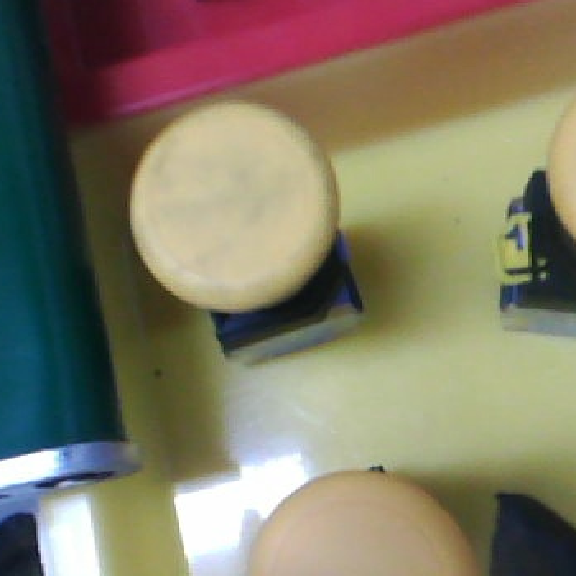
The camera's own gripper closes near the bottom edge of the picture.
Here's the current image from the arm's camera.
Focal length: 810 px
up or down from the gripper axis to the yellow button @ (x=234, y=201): up
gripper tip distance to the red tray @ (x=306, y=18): 14.6 centimetres
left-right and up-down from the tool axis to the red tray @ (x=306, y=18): right: 0.8 centimetres, up: 7.6 centimetres
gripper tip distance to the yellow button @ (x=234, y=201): 6.6 centimetres
